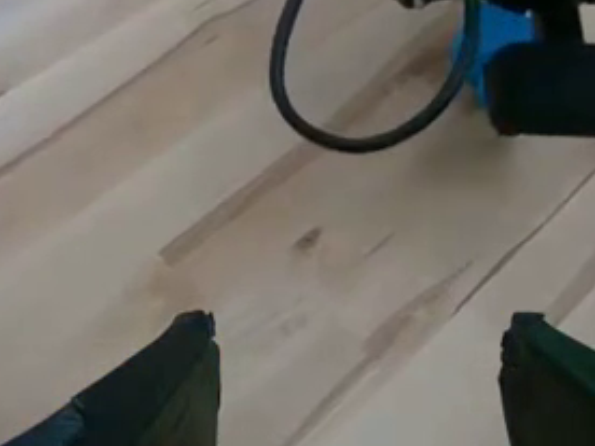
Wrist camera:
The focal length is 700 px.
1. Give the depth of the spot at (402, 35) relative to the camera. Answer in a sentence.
The distance from the camera to the spot at (402, 35) comes out to 17.8 inches.
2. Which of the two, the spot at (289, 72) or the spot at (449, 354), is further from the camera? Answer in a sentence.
Of the spot at (289, 72) and the spot at (449, 354), the one farther from the camera is the spot at (289, 72).
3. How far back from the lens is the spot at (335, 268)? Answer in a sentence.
The spot at (335, 268) lies at roughly 15.1 inches from the camera.
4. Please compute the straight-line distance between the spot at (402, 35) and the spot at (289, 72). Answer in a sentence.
The segment joining the spot at (402, 35) and the spot at (289, 72) has a length of 3.2 inches.
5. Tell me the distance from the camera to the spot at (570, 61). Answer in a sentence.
Measured from the camera, the spot at (570, 61) is 13.1 inches away.
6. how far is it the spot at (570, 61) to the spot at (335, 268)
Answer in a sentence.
From the spot at (570, 61) to the spot at (335, 268) it is 6.2 inches.
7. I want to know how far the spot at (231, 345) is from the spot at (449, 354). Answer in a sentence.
Measured point to point, the spot at (231, 345) and the spot at (449, 354) are 4.5 inches apart.
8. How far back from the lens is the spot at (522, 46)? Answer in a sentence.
From the lens, the spot at (522, 46) is about 13.3 inches away.
